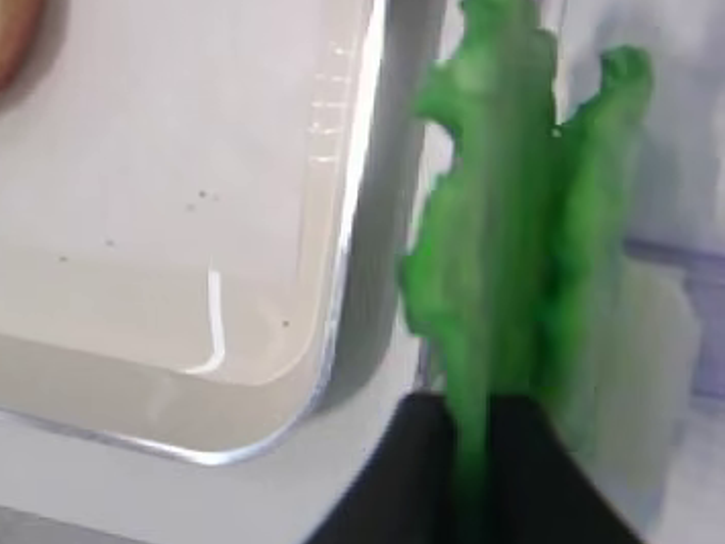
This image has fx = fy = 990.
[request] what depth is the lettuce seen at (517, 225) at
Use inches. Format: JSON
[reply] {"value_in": 5.0}
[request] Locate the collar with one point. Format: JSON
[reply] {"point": null}
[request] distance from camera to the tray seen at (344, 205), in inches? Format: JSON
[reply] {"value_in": 8.8}
